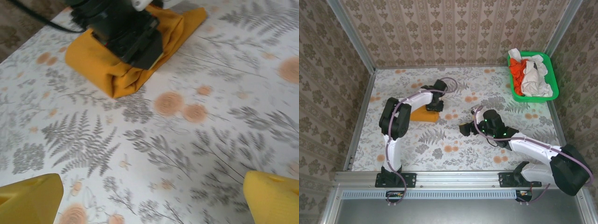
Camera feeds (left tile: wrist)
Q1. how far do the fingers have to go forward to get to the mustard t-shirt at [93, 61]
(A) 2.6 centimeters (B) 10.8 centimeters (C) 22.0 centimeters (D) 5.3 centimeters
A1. C

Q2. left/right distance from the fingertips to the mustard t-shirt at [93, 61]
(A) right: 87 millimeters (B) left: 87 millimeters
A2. B

